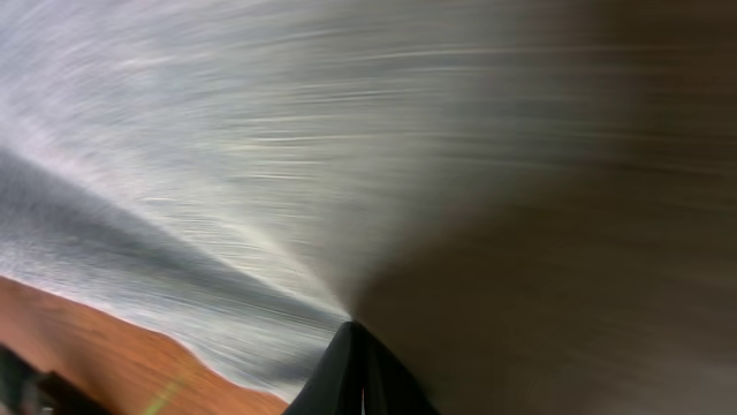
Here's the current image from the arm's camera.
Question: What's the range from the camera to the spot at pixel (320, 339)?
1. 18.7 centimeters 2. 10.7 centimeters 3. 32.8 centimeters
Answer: 2

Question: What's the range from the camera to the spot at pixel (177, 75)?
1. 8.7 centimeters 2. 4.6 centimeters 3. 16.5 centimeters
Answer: 1

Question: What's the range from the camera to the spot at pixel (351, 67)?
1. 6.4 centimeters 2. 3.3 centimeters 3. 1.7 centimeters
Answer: 1

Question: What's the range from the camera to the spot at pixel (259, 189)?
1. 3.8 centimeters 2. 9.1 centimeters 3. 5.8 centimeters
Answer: 2

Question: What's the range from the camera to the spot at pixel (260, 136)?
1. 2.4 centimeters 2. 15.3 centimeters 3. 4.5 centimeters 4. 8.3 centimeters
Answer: 4

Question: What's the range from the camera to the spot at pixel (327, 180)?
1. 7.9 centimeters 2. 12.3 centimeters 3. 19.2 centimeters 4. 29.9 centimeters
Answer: 1

